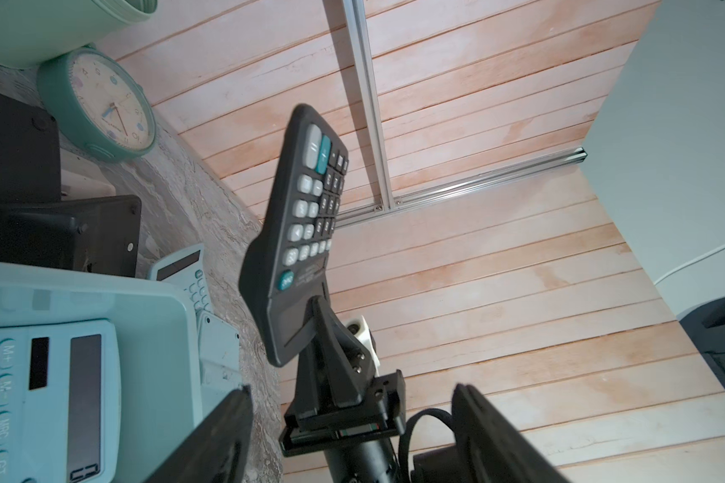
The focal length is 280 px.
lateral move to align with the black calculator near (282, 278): 3.8cm left
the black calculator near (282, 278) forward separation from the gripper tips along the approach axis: 6.6cm
